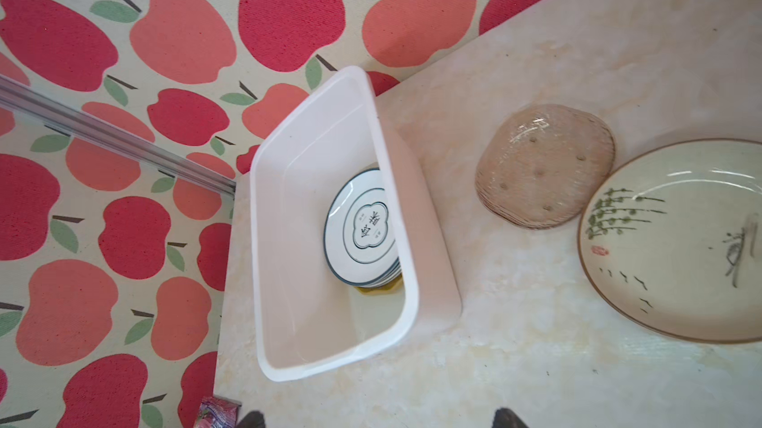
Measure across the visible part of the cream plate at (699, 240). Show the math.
Actual span ≈ 17.8 cm
Edges: (691, 141), (691, 340)
Span in pixels = 340 − 141 = 199 px
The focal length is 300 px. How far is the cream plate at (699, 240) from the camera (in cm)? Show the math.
Distance from the camera = focal length × actual span / span in pixels = 300 × 17.8 / 199 = 26.8 cm
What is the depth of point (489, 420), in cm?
36.9
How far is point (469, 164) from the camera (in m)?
0.456
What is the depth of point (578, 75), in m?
0.393
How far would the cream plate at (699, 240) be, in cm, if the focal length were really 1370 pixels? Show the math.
Distance from the camera = focal length × actual span / span in pixels = 1370 × 17.8 / 199 = 122.5 cm
